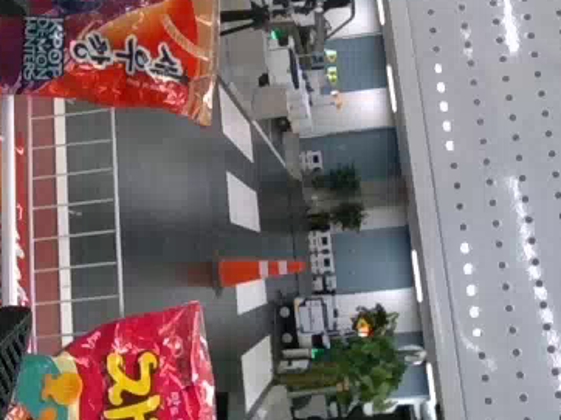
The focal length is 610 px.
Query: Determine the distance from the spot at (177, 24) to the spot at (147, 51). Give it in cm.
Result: about 3.5 cm
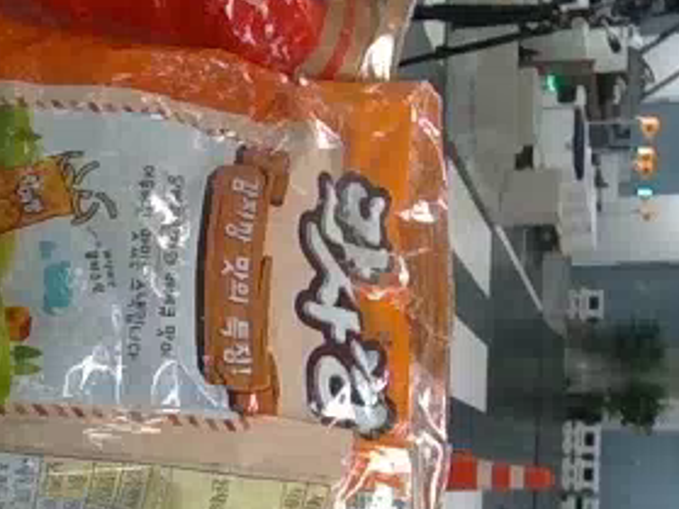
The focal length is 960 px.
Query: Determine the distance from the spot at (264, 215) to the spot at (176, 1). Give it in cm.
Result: about 7.3 cm
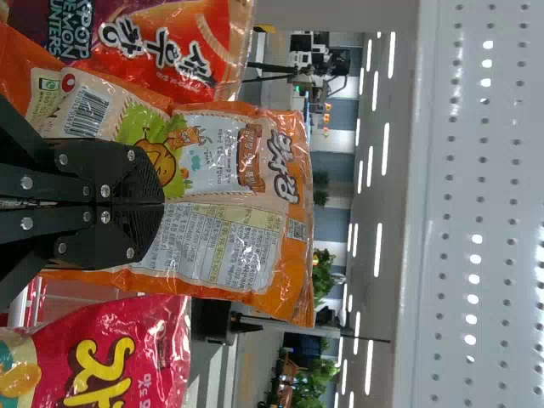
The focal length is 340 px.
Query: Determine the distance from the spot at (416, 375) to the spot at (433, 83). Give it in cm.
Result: about 23.4 cm
